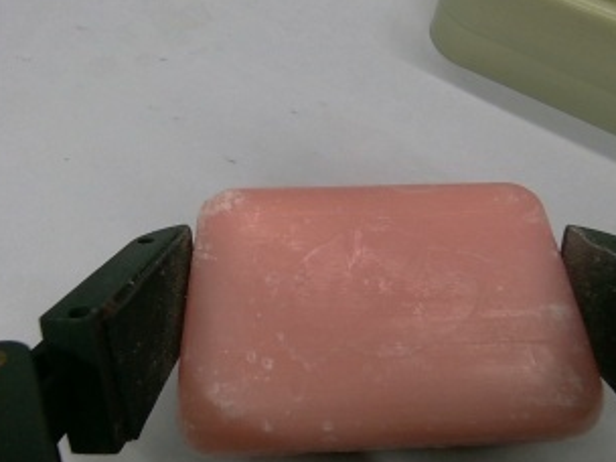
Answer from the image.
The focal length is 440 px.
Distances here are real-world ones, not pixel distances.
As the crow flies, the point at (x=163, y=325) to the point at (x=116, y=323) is 0.014 m.
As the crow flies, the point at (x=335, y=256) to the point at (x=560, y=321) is 0.040 m.
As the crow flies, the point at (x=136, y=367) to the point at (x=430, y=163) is 0.098 m.
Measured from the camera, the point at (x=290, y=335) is 0.071 m away.
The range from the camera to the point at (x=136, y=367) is 0.070 m.
